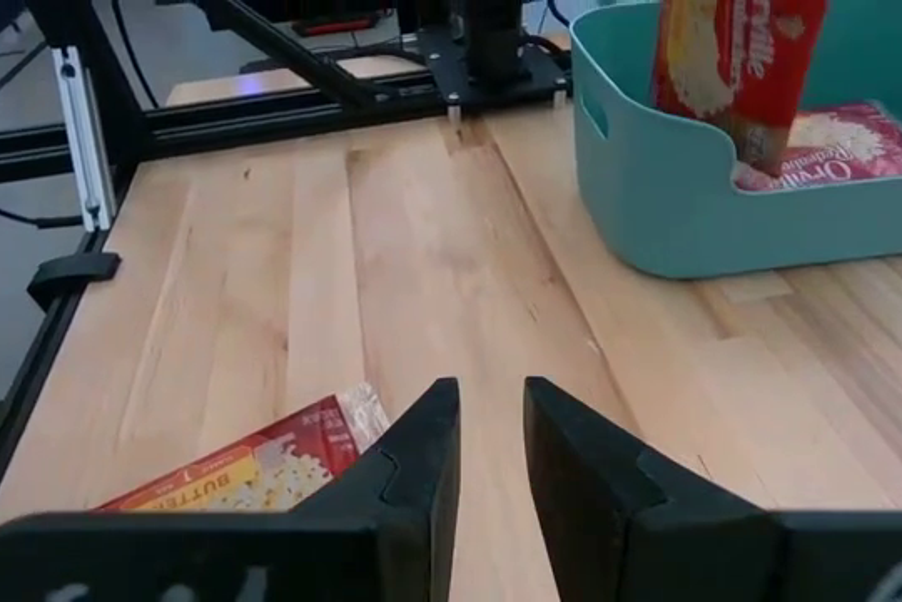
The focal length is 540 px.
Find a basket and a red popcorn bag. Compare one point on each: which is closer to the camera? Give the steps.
Basket: pixel (692, 228), depth ≈ 31.3 cm
Red popcorn bag: pixel (737, 44), depth ≈ 28.2 cm
Depths: 28.2 < 31.3
Closer to the camera: red popcorn bag
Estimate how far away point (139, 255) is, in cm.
40.9
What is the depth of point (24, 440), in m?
0.296
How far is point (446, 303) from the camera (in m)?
0.352
